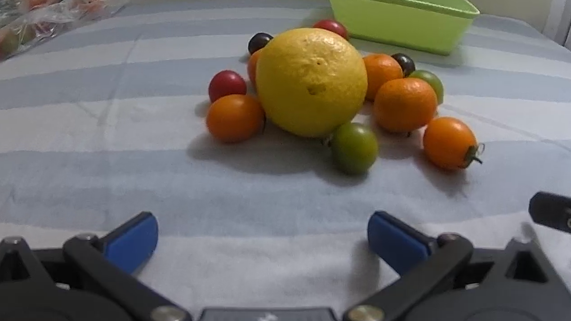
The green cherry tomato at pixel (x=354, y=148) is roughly 2.7cm across.
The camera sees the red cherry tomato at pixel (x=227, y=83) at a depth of 21.7cm.
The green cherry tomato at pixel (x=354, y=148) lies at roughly 17.0cm from the camera.
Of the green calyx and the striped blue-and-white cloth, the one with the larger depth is the striped blue-and-white cloth.
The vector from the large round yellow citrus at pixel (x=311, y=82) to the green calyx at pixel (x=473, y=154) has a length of 10.1cm.
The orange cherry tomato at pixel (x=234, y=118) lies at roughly 18.6cm from the camera.
